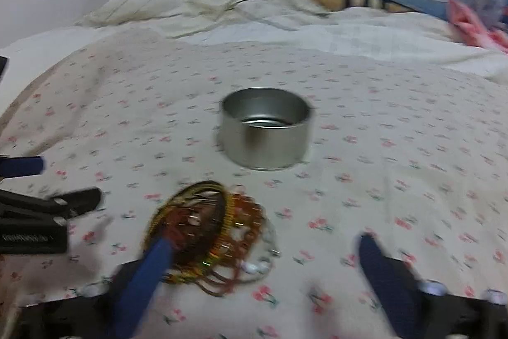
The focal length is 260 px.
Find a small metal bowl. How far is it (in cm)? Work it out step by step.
Pixel: (278, 133)
Edge pixels: (220, 126), (309, 131)
Span in the image = sqrt((309 - 220)^2 + (131 - 126)^2) = 89 px
Real span: about 8.6 cm
Depth = focal length * real span / span in the image = 260 * 8.6 / 89 = 25.1 cm
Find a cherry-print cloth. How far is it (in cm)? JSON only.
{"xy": [463, 180], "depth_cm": 22.0}
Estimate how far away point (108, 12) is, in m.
0.56
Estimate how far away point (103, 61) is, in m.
0.41
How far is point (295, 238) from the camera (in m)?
0.20
